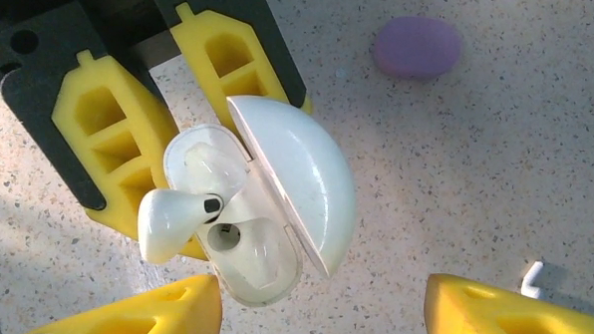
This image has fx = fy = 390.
**Question:** Which one's closer to the fingers, the purple pebble or the earbud at (170,214)?
**Answer:** The earbud.

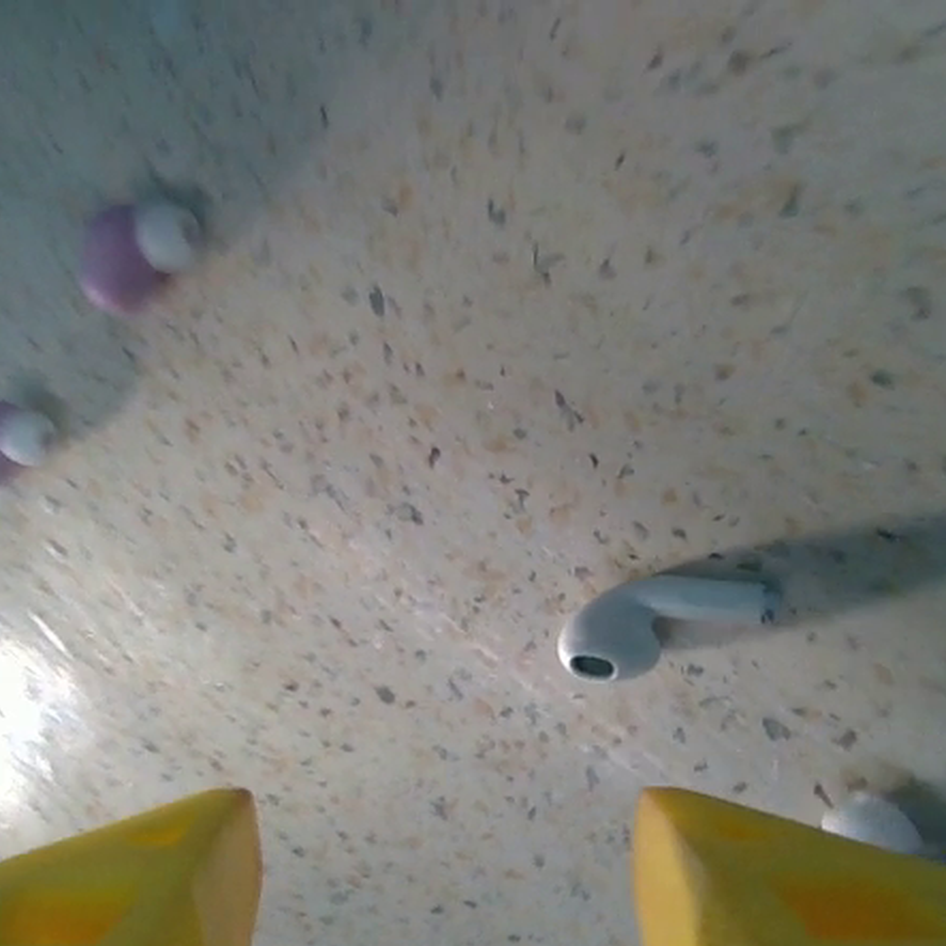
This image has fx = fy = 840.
**Question:** Which one's closer to the fingers, the lilac earbud at (142,244) or the white stemmed earbud at (607,645)?
**Answer:** The white stemmed earbud.

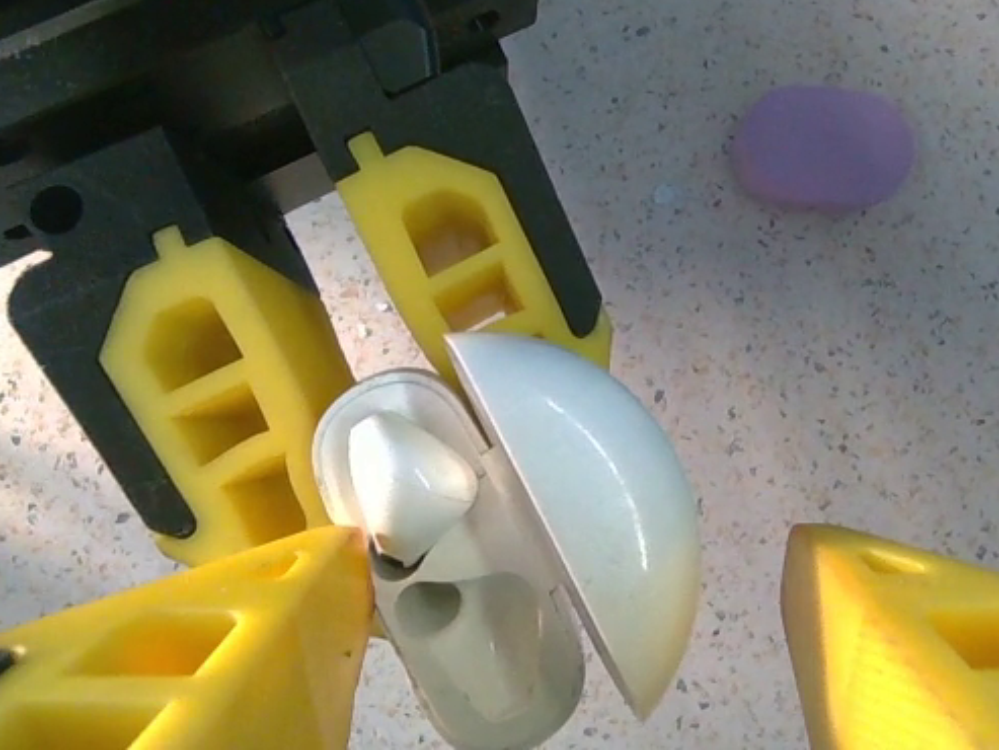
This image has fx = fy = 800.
**Question:** Which one's closer to the fingers, the purple pebble or the white charging case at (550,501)?
**Answer:** The white charging case.

